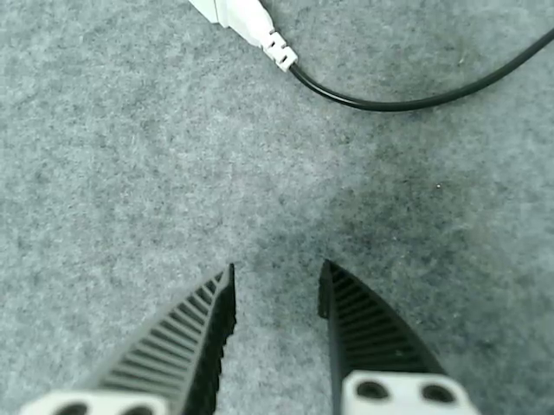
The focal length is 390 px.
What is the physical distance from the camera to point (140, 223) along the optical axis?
0.154 metres

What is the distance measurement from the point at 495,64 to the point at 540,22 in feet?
0.070

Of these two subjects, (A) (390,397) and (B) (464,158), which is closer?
(A) (390,397)

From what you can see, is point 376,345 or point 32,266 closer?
point 376,345

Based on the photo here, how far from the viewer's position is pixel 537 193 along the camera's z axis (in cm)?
14.1

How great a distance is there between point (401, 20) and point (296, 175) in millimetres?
67

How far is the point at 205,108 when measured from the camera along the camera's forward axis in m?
0.150

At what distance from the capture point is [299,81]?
0.147 metres

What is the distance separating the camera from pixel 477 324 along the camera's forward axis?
0.144 metres

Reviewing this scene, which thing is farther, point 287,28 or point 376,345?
point 287,28

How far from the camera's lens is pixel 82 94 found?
0.155m

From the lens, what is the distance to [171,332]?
3.64 inches

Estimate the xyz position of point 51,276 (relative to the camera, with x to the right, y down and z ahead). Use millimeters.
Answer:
(-87, 29, 158)

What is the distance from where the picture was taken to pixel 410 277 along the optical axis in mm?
145

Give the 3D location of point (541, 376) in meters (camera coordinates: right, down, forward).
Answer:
(0.099, 0.063, 0.142)

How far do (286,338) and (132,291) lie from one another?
6.3cm

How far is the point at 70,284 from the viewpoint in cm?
15.7

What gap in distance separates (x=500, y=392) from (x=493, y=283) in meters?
0.040

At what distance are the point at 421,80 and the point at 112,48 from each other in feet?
0.385

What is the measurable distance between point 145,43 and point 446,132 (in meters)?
0.117

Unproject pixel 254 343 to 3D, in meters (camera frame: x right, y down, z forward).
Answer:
(-0.005, 0.053, 0.151)
